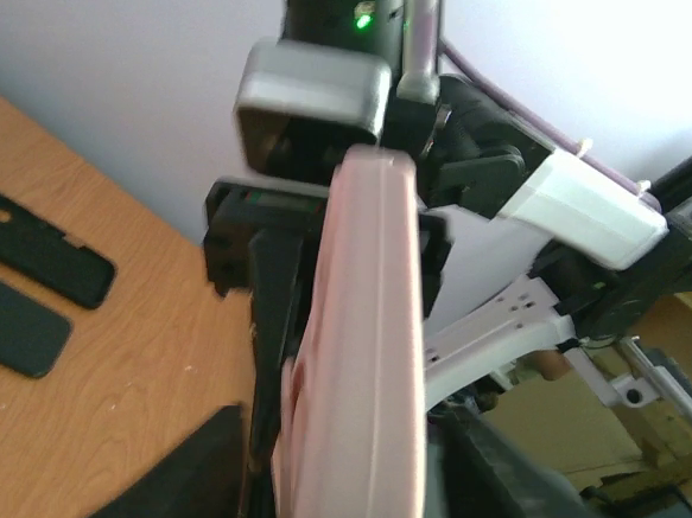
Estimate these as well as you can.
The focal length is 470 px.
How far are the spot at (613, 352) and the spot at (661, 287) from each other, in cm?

46 cm

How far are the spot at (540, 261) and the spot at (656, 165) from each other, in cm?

42 cm

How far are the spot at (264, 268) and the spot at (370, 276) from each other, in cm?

10 cm

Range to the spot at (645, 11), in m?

0.61 m

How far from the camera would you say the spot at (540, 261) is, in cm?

46 cm

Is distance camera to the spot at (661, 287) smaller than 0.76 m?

yes

